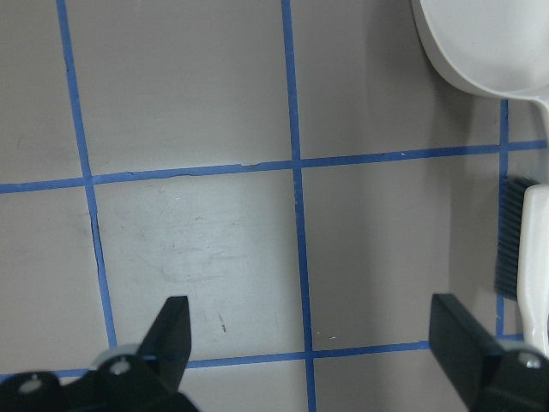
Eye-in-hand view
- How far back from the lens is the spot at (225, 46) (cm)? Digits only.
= 43.8
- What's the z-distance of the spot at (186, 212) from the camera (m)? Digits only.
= 0.466
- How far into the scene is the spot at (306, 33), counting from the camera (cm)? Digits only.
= 43.8
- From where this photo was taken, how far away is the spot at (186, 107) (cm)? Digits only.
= 44.7
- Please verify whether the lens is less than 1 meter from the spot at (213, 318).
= Yes.
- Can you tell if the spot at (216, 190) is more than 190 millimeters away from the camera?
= Yes.
